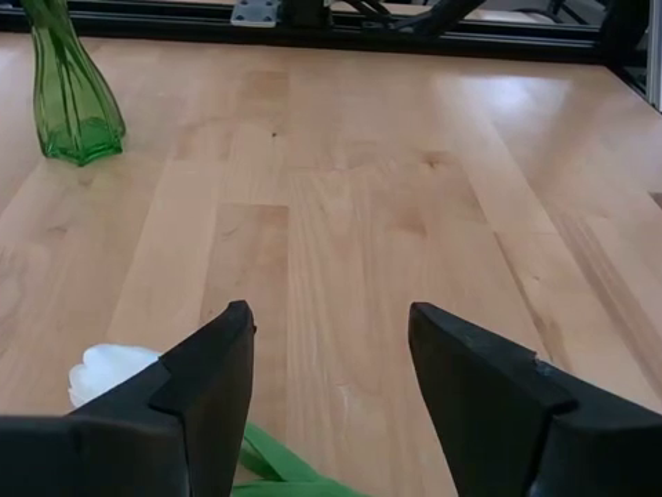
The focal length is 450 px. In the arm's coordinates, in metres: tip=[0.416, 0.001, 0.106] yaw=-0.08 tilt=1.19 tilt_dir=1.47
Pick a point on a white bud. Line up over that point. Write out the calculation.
White bud: pixel (111, 373)
Where the gripper would land: below the image
Error right in the image: about -0.073 m
Error up in the image: about 0.022 m
Image right, in the arm's axes = (cos(yaw), sin(yaw)) = (cos(-0.08), sin(-0.08)) = (0.997, -0.080)
Image up, in the arm's axes = (-sin(yaw), cos(yaw)) = (0.080, 0.997)
Move = error right * image right + error up * image up = -0.073 * (0.997, -0.080) + 0.022 * (0.080, 0.997) = (-0.071, 0.028) m
Target = tip + move = (0.416, 0.001) + (-0.071, 0.028) = (0.345, 0.029) m
Distance to move = sqrt((-0.071)^2 + 0.028^2) = 0.076 m
Lined up to begin with (within 0.02 m)? 0.076 >= 0.02, so no
